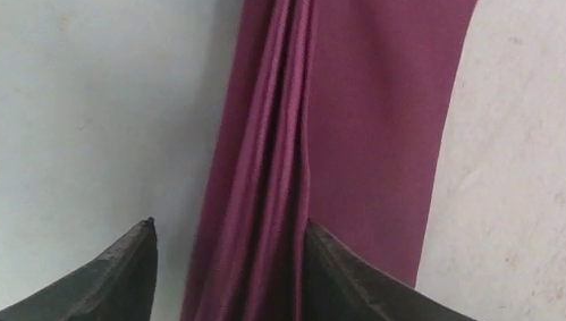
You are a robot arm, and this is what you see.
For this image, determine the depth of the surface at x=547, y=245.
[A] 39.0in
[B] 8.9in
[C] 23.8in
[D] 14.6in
B
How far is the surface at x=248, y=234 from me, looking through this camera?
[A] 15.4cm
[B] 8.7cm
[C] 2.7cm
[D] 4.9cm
A
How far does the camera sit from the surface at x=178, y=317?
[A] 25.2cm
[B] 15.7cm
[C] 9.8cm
B
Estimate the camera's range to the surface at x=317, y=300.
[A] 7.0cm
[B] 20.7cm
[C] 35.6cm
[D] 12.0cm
D
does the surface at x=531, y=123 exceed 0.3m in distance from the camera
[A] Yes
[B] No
B
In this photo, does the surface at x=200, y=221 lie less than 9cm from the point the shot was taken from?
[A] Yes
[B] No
B
